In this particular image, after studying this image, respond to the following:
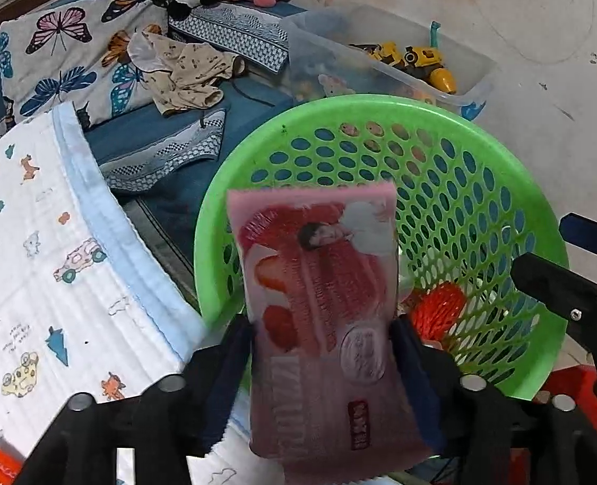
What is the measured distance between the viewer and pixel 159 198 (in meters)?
0.624

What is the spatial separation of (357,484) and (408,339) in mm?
114

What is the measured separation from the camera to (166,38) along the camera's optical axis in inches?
31.90

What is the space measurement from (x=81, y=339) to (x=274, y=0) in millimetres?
1008

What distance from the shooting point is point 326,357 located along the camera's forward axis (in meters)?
0.104

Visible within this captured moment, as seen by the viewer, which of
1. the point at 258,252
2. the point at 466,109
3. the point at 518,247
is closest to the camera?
the point at 258,252

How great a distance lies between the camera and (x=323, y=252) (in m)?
0.117

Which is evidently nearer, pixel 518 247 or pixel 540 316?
pixel 540 316

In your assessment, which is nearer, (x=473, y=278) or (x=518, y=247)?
(x=518, y=247)

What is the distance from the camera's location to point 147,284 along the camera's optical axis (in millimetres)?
205

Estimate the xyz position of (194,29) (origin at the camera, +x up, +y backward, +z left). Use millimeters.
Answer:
(690, -867, 352)

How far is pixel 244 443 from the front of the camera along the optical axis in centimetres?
15.7

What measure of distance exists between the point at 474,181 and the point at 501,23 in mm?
578

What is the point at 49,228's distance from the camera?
224 mm

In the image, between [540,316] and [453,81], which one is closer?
[540,316]

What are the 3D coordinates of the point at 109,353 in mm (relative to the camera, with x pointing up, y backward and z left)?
(-71, -177, 123)

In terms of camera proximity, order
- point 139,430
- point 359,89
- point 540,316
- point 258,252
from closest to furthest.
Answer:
point 139,430 < point 258,252 < point 540,316 < point 359,89

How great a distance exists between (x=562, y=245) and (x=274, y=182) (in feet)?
0.793

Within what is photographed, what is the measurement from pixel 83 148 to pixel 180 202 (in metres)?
0.339

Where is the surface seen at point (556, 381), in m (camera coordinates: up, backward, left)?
(-0.262, -0.423, -0.472)

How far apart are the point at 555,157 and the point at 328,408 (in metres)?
0.848

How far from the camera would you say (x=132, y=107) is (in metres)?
0.775

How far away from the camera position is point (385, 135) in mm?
277
